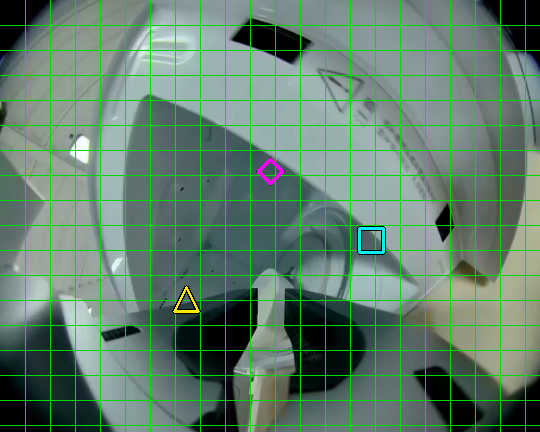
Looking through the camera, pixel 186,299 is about 21.8 cm away.
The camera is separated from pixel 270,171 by 29.6 cm.
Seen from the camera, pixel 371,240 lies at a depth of 12.3 cm.
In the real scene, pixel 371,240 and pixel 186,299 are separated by 31.9 cm, point to point.
